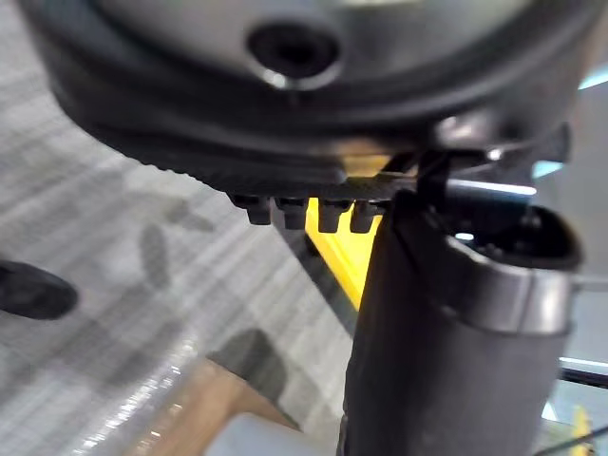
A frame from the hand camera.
camera to the surface at 477,168 distance pls
No need to be exact. -> 54 millimetres
the surface at 386,181 further from lens than the surface at 284,33
Write 1 for yes and 0 for no. -> 1
From the camera, how far is the surface at 474,359? No need to be exact. -> 49 millimetres
Which of the surface at 296,275 and the surface at 124,245 is the camera farther from? -> the surface at 296,275
What is the Euclidean distance between the surface at 111,227 and the surface at 477,168? No need to be exact. -> 636 millimetres
How far would I have to move to get from the surface at 386,181 to the surface at 284,33 in a straight line? No need to be exact. -> 44 millimetres
